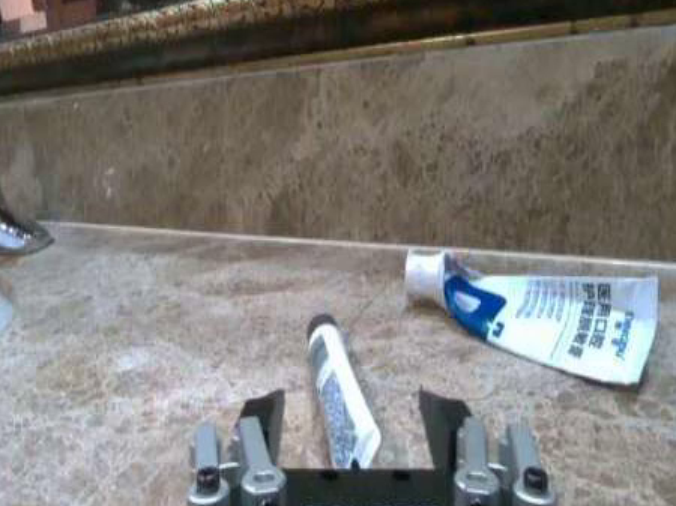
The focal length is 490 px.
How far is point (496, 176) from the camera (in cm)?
38.1
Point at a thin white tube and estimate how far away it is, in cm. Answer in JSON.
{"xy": [337, 389], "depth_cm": 23.7}
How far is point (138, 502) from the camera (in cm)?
22.8
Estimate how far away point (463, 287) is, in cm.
32.3
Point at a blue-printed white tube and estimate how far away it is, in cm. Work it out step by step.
Position in the image: (547, 317)
Opposite edges: (441, 309), (656, 333)
Apparent size = sqrt((656 - 441)**2 + (333 - 309)**2) = 216 px
Real size ~ 11.8 cm
Distance from the camera = focal length * real size / apparent size = 490 * 11.8 / 216 = 26.8 cm
